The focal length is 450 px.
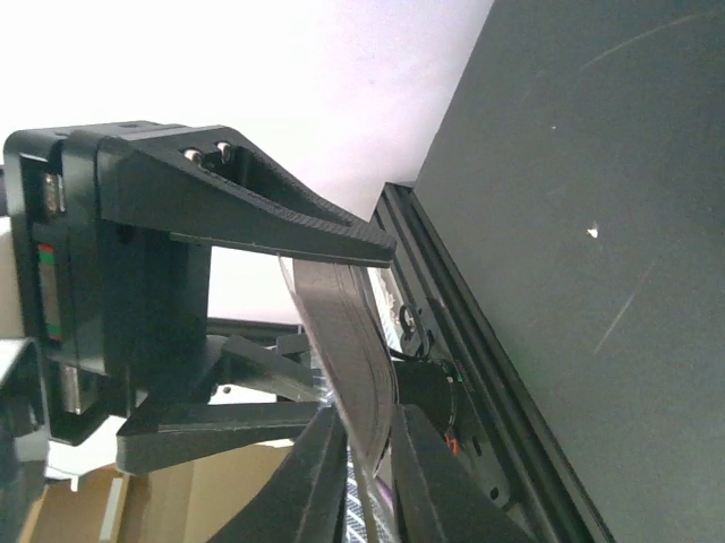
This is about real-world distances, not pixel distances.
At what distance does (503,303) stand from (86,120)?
46.7 centimetres

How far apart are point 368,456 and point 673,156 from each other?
22.8 cm

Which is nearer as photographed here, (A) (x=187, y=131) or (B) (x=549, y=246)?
(A) (x=187, y=131)

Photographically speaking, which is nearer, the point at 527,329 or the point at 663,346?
the point at 663,346

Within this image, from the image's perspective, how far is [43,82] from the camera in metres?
0.44

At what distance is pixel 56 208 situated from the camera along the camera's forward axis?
0.12m

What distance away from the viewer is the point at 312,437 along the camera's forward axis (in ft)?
0.24

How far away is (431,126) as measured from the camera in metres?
0.55

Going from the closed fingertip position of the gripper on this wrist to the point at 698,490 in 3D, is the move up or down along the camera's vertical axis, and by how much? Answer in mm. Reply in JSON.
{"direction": "down", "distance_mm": 65}

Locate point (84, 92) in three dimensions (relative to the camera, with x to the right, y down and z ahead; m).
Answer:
(-0.283, -0.187, 0.454)

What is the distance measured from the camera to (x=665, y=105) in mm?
235

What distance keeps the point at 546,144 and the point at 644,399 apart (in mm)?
185

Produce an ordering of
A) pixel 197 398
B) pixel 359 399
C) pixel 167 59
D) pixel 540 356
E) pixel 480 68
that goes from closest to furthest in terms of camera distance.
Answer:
pixel 359 399 < pixel 197 398 < pixel 540 356 < pixel 480 68 < pixel 167 59

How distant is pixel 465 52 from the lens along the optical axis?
1.641ft

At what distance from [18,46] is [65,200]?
0.44 metres

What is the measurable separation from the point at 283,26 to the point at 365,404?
1.476 feet

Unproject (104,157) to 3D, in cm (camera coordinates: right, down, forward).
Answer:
(-6.2, -2.8, 10.8)

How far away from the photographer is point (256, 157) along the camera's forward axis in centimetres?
15.1

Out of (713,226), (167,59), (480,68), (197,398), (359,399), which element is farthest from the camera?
(167,59)

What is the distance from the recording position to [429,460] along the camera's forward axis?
0.07 metres

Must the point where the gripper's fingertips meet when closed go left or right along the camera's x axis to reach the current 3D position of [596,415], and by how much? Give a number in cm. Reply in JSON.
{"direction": "right", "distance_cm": 13.4}

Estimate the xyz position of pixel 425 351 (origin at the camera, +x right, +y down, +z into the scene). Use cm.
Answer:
(6.3, 7.3, 41.5)

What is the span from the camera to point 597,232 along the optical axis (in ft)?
0.88

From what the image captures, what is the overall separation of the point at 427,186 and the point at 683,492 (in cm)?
35.8

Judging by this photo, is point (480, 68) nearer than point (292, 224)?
No

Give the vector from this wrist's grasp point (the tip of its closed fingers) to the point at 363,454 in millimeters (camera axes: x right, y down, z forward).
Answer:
(-2, 9, 8)

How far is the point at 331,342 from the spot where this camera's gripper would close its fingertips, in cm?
2.4
